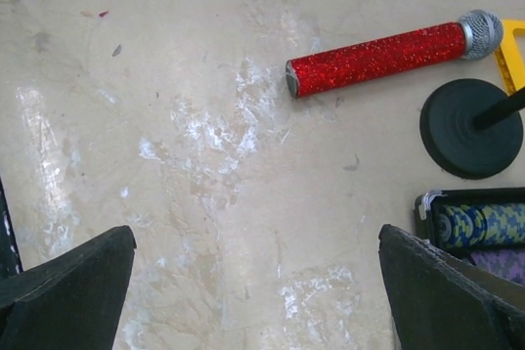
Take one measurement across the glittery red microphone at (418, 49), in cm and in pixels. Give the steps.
Real size ≈ 22.9 cm
Edge pixels: (289, 85), (503, 27)
Apparent size = √((503 - 289)² + (85 - 27)²) = 222 px
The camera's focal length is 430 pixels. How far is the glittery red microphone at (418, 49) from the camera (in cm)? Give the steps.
Depth = focal length · real size / apparent size = 430 · 22.9 / 222 = 44.4 cm
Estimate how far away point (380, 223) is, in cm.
42.8
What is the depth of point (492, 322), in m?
0.077
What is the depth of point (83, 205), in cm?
40.7
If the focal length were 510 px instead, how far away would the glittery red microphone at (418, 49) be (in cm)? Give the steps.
Depth = focal length · real size / apparent size = 510 · 22.9 / 222 = 52.6 cm
